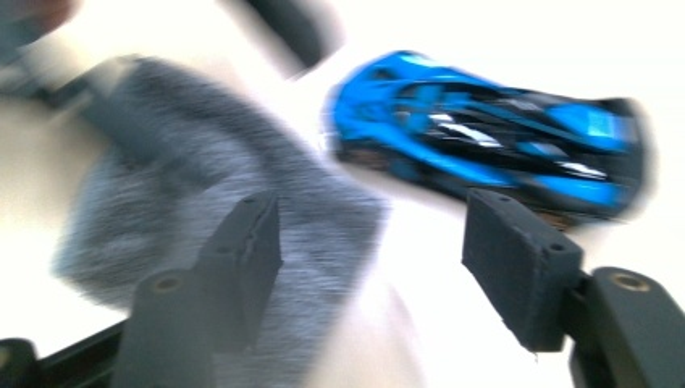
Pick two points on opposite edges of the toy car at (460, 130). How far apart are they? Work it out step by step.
True size: about 14.7 cm
Edge pixels: (333, 102), (644, 171)
Size in the image = sqrt((644 - 333)^2 + (171 - 102)^2) = 319 px
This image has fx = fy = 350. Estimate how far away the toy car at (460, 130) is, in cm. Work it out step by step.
Distance from the camera = focal length * true size / size in the image = 350 * 14.7 / 319 = 16.1 cm
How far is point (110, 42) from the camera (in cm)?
23.6
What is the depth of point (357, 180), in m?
0.188
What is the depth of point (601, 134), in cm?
16.2
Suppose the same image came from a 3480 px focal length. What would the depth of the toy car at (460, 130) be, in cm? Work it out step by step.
Distance from the camera = focal length * true size / size in the image = 3480 * 14.7 / 319 = 160.4 cm
